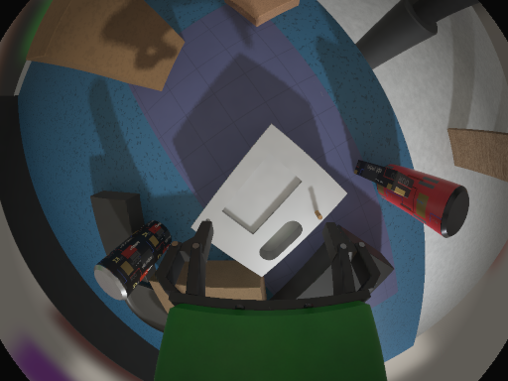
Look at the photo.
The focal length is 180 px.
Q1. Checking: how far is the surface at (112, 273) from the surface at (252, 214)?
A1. Approx. 0.17 meters

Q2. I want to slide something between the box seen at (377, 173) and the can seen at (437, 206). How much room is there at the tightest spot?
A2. Approx. 0.01 meters

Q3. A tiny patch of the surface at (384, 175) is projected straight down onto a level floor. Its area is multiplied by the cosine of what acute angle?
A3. Approx. 90 deg

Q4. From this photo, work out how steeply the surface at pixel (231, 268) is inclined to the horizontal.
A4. Approx. 90 deg

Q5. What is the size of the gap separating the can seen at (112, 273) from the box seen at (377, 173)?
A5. Approx. 0.28 meters

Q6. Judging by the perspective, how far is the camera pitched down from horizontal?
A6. Approx. 74 deg

